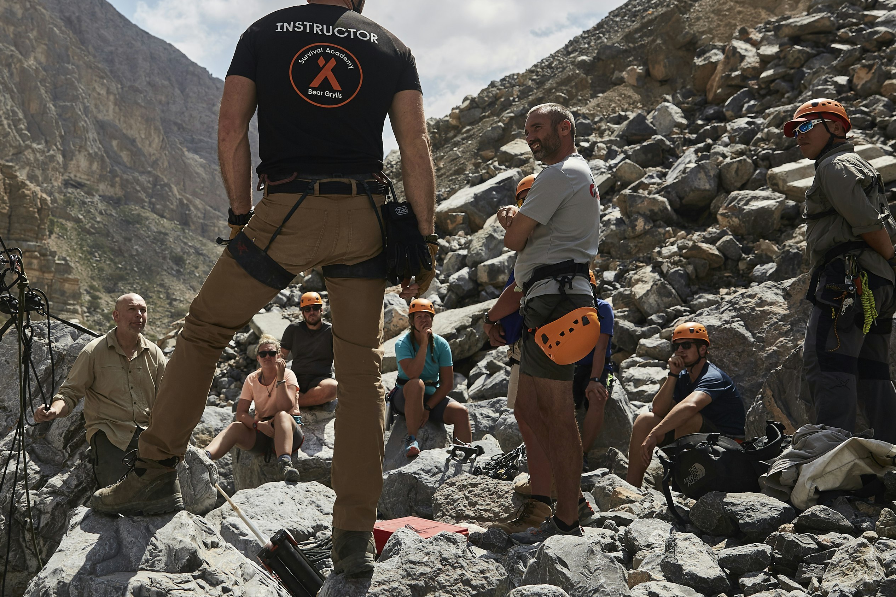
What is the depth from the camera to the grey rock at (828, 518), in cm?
374.2
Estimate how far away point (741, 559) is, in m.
3.555
